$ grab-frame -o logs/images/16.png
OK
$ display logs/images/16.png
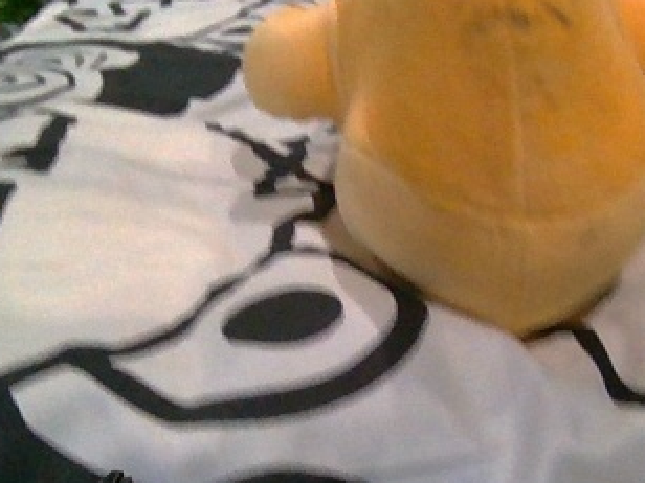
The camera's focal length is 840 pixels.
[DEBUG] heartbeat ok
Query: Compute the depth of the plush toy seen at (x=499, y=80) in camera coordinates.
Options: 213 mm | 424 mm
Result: 213 mm
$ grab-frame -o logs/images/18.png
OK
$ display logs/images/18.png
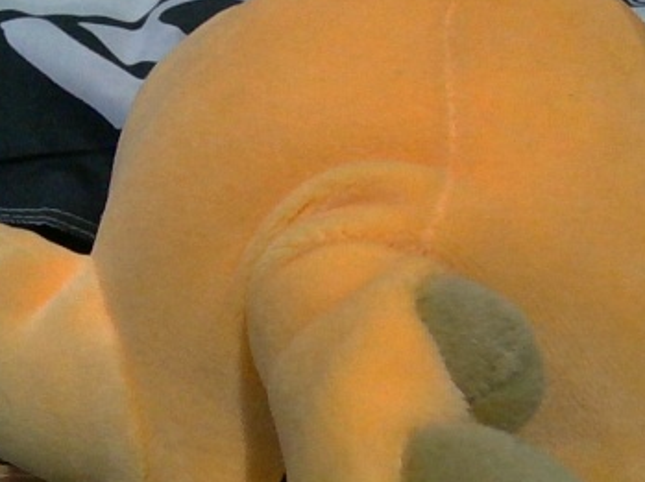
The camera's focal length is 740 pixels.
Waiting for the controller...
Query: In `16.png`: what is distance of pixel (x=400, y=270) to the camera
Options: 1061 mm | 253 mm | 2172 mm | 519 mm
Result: 253 mm
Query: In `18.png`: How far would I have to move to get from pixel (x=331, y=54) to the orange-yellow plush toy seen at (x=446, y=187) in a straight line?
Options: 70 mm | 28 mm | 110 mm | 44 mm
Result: 28 mm
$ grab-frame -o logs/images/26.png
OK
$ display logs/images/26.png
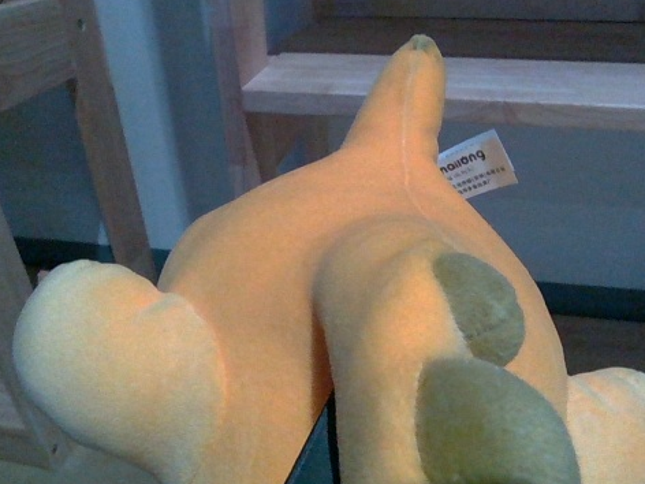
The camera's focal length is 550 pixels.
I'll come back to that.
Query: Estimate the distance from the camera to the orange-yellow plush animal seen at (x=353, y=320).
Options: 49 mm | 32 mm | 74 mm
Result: 74 mm
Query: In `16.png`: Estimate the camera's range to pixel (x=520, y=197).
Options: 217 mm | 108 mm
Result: 217 mm
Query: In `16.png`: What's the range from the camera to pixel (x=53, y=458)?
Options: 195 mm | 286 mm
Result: 195 mm
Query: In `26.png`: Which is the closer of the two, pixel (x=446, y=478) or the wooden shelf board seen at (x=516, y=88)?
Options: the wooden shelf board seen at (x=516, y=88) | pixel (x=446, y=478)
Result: pixel (x=446, y=478)
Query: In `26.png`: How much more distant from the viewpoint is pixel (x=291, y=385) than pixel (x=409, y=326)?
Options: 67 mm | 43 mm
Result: 43 mm
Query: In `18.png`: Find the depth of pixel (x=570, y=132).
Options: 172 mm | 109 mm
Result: 109 mm
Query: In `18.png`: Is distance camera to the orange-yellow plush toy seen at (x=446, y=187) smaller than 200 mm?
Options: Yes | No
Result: Yes
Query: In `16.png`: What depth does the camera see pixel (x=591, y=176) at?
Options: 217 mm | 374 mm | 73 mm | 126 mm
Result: 217 mm
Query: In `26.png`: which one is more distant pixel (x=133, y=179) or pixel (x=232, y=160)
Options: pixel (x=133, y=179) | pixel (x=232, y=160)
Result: pixel (x=133, y=179)
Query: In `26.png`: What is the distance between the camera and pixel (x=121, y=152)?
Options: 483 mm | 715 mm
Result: 715 mm
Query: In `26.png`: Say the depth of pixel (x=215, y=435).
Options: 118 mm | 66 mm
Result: 118 mm
